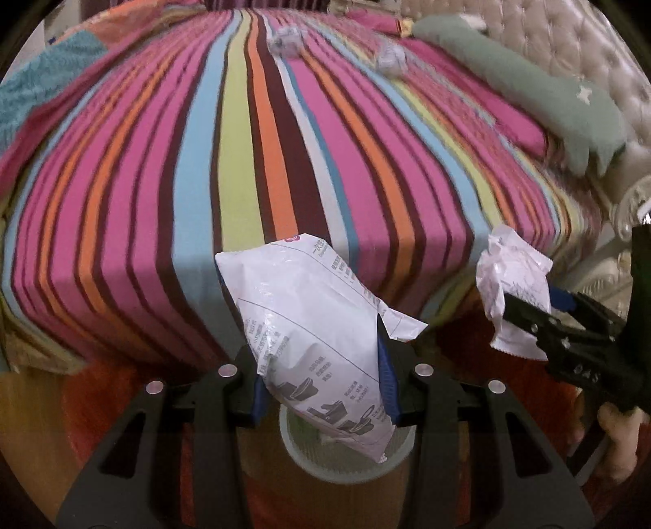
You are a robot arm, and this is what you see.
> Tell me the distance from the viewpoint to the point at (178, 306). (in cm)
17.5 cm
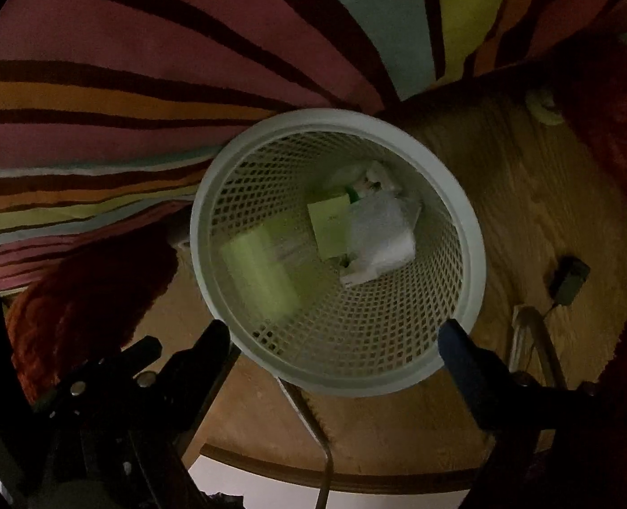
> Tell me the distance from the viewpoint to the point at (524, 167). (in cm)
29.5 cm
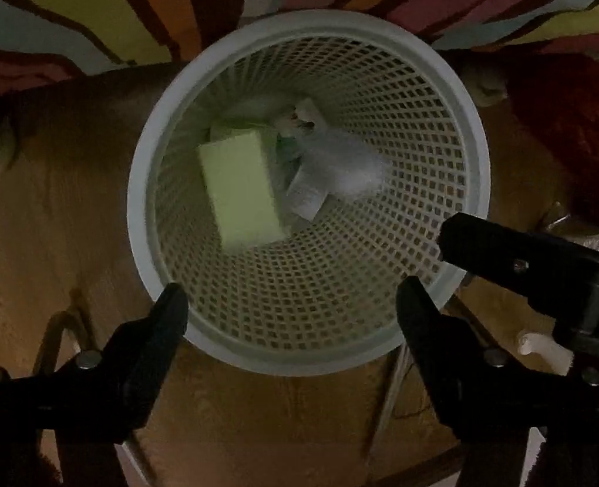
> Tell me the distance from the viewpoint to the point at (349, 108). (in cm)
35.3 cm
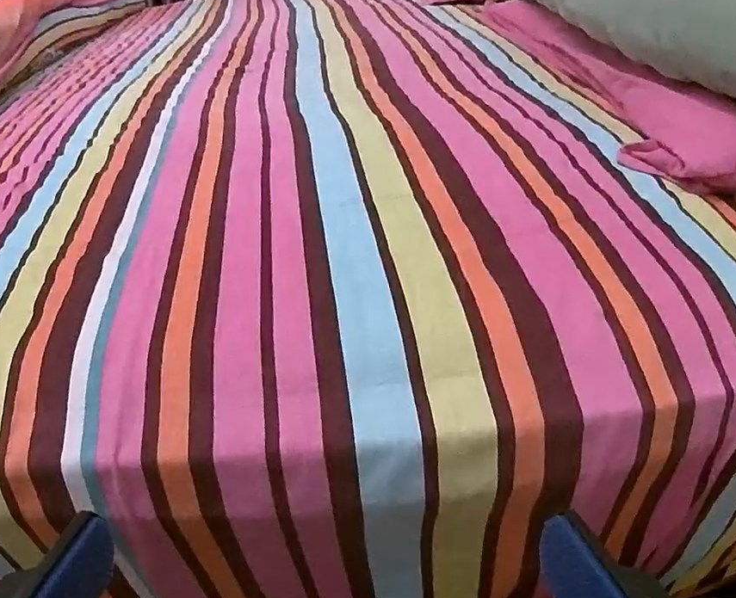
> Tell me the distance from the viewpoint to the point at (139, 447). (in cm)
24.0 cm
